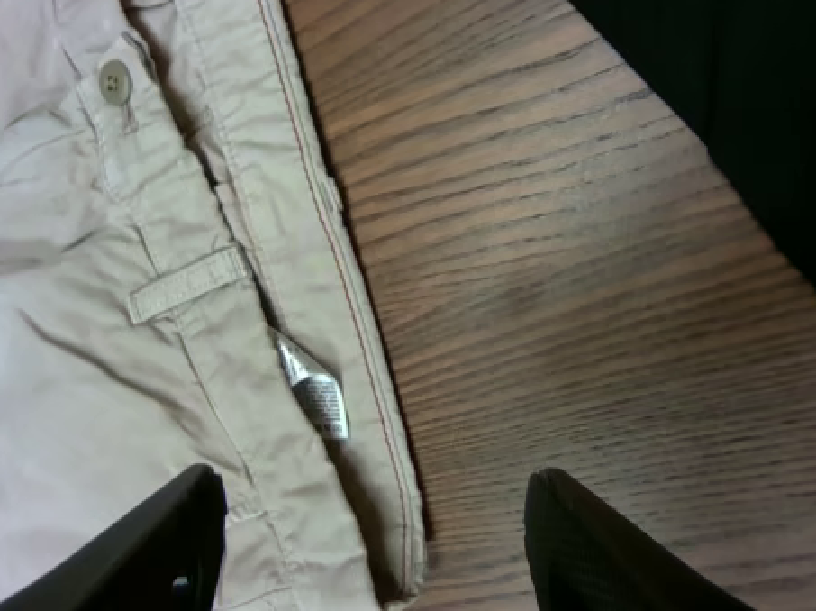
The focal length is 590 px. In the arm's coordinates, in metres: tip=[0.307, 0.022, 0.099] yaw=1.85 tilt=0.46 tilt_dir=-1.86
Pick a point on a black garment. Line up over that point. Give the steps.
Black garment: pixel (793, 53)
Spot straight below the gripper: (501, 332)
Gap right in the image ≈ 0.070 m
Gap up in the image ≈ 0.082 m
Image right, in the arm's axes = (cos(yaw), sin(yaw)) = (cos(1.85), sin(1.85)) = (-0.276, 0.961)
Image up, in the arm's axes = (-sin(yaw), cos(yaw)) = (-0.961, -0.276)
Move = gap right × image right + gap up × image up = 0.070 × (-0.276, 0.961) + 0.082 × (-0.961, -0.276) = (-0.098, 0.045) m
Target = tip + move = (0.307, 0.022) + (-0.098, 0.045) = (0.209, 0.067) m
Distance to move = √((-0.098)² + 0.045²) = 0.108 m
Lined up to begin with (within 0.02 m)? 0.108 ≥ 0.02, so no
